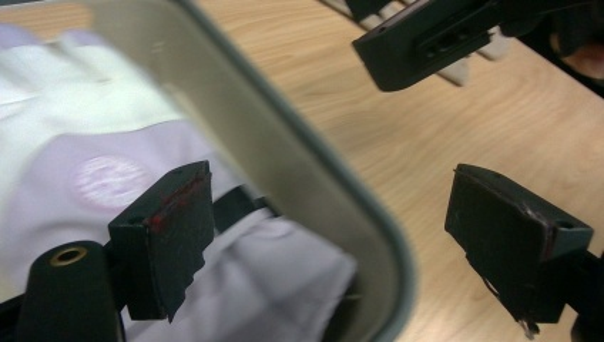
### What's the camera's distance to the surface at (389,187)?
Roughly 268 millimeters.

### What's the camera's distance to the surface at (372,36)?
Roughly 104 millimeters.

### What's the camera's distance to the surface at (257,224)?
Roughly 146 millimeters.

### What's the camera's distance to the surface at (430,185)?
Roughly 279 millimeters.

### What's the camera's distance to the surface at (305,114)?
Roughly 296 millimeters.

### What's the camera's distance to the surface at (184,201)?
Roughly 73 millimeters.

